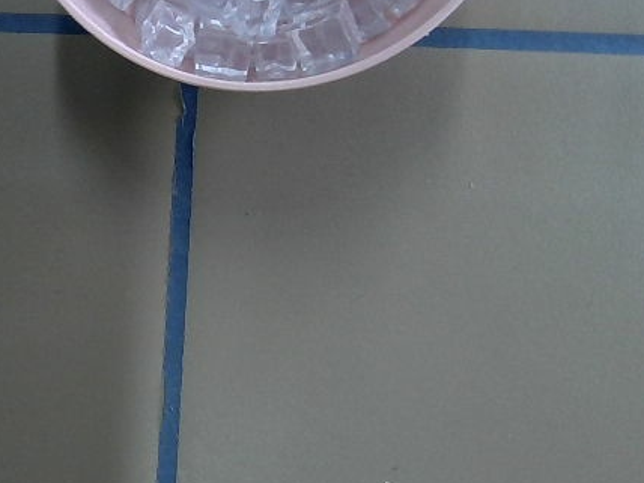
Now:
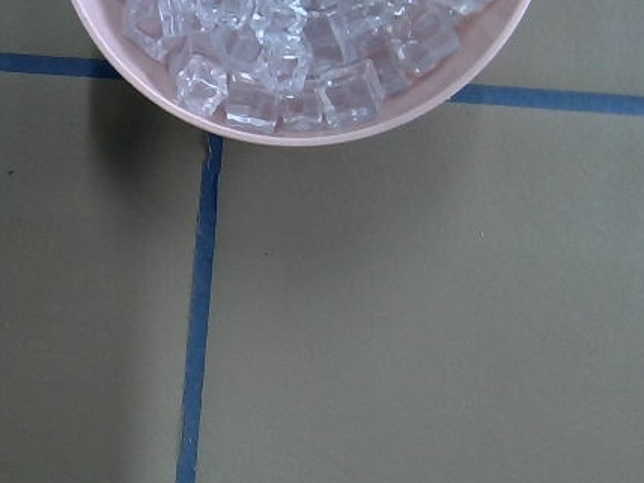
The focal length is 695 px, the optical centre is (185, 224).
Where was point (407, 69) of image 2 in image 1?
[385, 10]
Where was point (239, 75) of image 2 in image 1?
[208, 22]
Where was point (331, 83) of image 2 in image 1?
[305, 26]
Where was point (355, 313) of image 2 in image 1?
[340, 272]
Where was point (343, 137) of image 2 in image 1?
[316, 81]
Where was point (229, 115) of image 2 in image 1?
[198, 65]
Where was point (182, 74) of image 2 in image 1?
[147, 22]
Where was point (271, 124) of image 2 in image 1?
[243, 73]
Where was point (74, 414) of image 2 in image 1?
[52, 385]
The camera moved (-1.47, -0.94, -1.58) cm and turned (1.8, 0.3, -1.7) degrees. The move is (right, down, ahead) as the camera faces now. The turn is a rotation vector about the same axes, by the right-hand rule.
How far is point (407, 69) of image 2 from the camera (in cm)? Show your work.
In image 1: (385, 10)
Lens distortion: small
With the camera's turn undone = (385, 10) rotated by (-1.8, -0.3, 1.7) degrees = (385, 40)
Disparity in y = 40 − 69 = -29 px
Pixels from centre = 40 − 224 = -184 px
Depth = (focal length × move down − pixels from centre × move ahead) ÷ disparity = (695 × (-0.94) − (-184) × (-1.58)) ÷ (-29) = (-653.3 − 290.72) ÷ (-29) = -944.02 ÷ (-29) = 32.6 cm
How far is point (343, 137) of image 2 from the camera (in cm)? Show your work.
In image 1: (316, 81)
Lens distortion: small
With the camera's turn undone = (316, 81) rotated by (-1.8, -0.3, 1.7) degrees = (315, 108)
Disparity in y = 108 − 137 = -29 px
Pixels from centre = 108 − 224 = -116 px
Depth = (focal length × move down − pixels from centre × move ahead) ÷ disparity = (695 × (-0.94) − (-116) × (-1.58)) ÷ (-29) = (-653.3 − 183.28) ÷ (-29) = -836.58 ÷ (-29) = 28.8 cm
